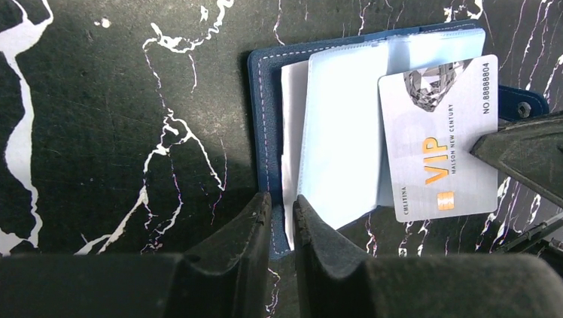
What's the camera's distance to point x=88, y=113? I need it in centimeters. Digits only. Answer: 10.5
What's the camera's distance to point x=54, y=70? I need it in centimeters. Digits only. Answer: 9.7
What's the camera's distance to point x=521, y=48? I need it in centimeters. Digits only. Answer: 24.1
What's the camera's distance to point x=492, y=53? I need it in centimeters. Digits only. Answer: 22.2
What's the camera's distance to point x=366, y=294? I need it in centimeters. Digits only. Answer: 3.5
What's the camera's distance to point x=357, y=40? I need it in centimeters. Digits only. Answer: 15.2
